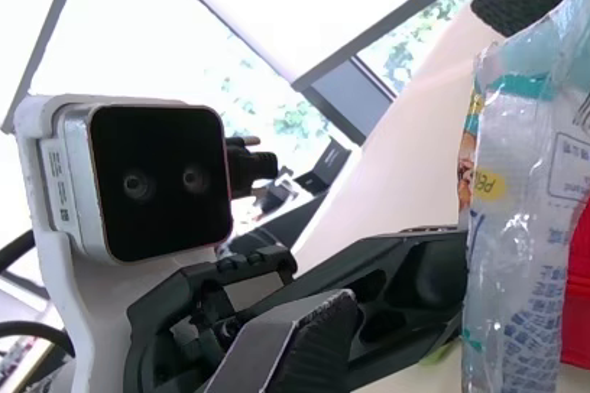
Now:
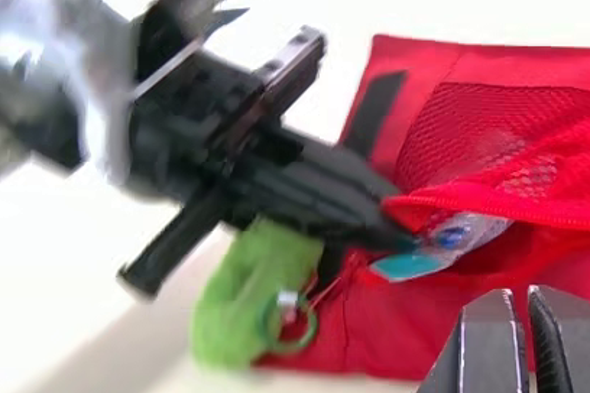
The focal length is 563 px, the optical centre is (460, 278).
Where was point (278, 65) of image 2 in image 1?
[391, 237]
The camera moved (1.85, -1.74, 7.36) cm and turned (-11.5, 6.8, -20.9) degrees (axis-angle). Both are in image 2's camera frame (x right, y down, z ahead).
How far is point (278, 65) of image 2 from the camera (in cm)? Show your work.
Same point in image 1: (391, 237)
Lens distortion: small
With the camera's turn undone = (391, 237) rotated by (11.5, -6.8, 20.9) degrees = (361, 84)
Disparity in x = 361 − 278 = 83 px
Pixels from centre = 361 − 460 = -99 px
Depth = (focal length × move right − pixels from centre × move ahead) ÷ disparity = (563 × 1.85 − (-99) × 7.36) ÷ 83 = (1041.55 − (-728.64)) ÷ 83 = 1770.19 ÷ 83 = 21.3 cm
